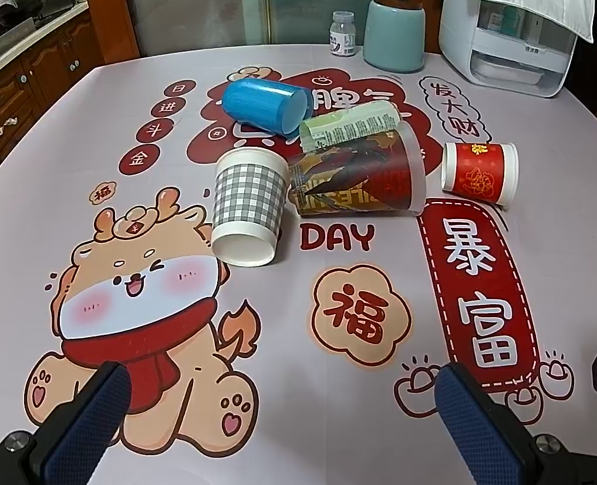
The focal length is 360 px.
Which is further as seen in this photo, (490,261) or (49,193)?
(49,193)

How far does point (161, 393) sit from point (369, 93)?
1.636 feet

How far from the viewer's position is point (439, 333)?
0.27 m

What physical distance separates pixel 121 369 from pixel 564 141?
2.204ft

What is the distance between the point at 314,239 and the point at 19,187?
0.43 meters

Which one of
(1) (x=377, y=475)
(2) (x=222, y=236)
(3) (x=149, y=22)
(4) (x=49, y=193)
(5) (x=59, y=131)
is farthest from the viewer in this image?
(3) (x=149, y=22)

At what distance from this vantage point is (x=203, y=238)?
338mm

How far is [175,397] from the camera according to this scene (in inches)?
9.42

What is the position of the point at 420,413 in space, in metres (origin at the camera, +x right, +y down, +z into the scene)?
(0.090, 0.123, 0.231)

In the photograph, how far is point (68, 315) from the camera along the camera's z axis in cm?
28.1

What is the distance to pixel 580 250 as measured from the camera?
328 mm

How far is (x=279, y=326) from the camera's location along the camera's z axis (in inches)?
10.98

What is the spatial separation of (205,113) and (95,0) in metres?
0.47

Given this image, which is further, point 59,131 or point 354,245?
point 59,131

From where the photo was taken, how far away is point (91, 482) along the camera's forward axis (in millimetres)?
190

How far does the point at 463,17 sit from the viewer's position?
499 mm

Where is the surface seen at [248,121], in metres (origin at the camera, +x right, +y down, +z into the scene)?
(-0.063, -0.155, 0.438)

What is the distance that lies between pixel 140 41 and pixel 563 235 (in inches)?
35.03

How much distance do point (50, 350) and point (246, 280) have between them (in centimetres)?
19.4

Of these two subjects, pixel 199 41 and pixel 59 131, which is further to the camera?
pixel 199 41

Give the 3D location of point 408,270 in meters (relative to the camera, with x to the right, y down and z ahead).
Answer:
(0.098, 0.025, 0.312)

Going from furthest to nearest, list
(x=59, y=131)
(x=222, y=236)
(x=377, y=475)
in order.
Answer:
(x=59, y=131), (x=222, y=236), (x=377, y=475)

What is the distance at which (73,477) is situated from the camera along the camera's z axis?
0.202ft
